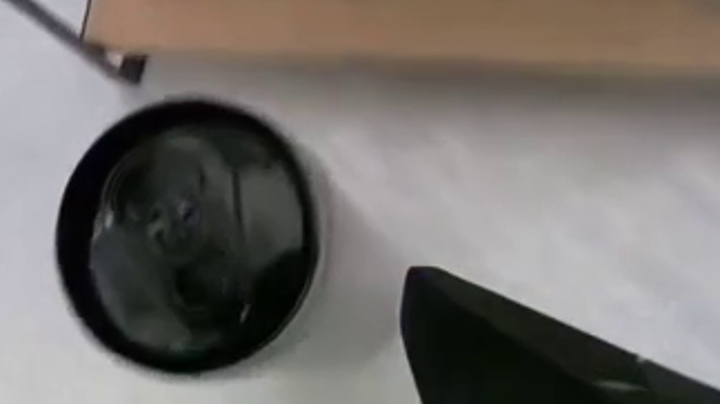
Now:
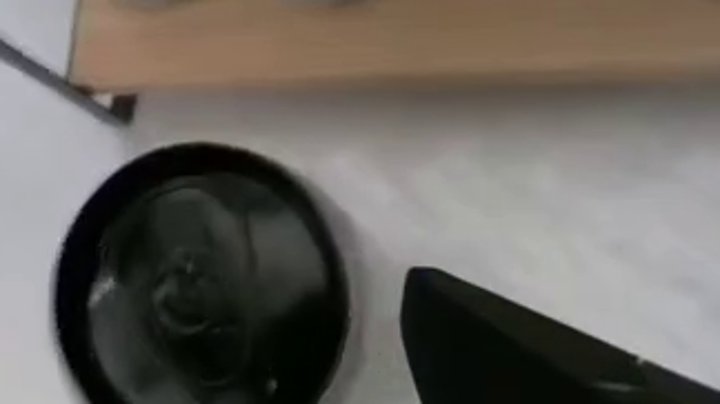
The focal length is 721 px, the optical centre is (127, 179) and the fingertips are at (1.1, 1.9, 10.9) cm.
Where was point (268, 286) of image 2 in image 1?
[251, 233]
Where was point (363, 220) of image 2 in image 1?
[352, 193]
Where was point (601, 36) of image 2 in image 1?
[589, 34]
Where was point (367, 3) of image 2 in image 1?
out of view
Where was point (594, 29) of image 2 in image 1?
[584, 27]
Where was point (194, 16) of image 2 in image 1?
out of view
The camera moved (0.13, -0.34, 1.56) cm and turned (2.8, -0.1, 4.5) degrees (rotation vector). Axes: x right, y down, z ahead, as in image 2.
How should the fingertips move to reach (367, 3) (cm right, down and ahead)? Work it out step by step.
Match in image 1: out of view, so can't triangulate
Estimated depth ≈ 23.6 cm
Right of the camera = (x − centre x) × depth ÷ focal length = (367 − 127) × 23.6 ÷ 721 = 7.9 cm
Down from the camera = (y − centre y) × depth ÷ focal length = (3 − 179) × 23.6 ÷ 721 = -5.8 cm
From the fingertips = (right, down, depth) − fingertips = (7.9, -5.8, 23.6) − (1.1, 1.9, 10.9) = (6.8, -7.7, 12.7) cm
Between the fingers? no
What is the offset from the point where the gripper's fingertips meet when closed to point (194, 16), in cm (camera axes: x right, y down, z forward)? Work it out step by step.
Match in image 1: out of view, so can't triangulate
Estimated depth ≈ 26.1 cm
Right of the camera = (x − centre x) × depth ÷ focal length = (194 − 127) × 26.1 ÷ 721 = 2.4 cm
Down from the camera = (y − centre y) × depth ÷ focal length = (16 − 179) × 26.1 ÷ 721 = -5.9 cm
From the fingertips = (right, down, depth) − fingertips = (2.4, -5.9, 26.1) − (1.1, 1.9, 10.9) = (1.3, -7.8, 15.2) cm
Between the fingers? no
